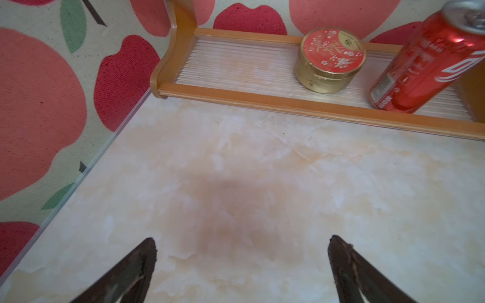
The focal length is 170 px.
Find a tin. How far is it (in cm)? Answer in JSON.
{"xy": [330, 60], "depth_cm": 25.0}
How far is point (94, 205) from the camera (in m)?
0.198
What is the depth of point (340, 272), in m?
0.084
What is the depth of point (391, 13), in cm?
30.3
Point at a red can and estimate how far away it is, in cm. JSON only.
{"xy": [430, 60], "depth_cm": 17.8}
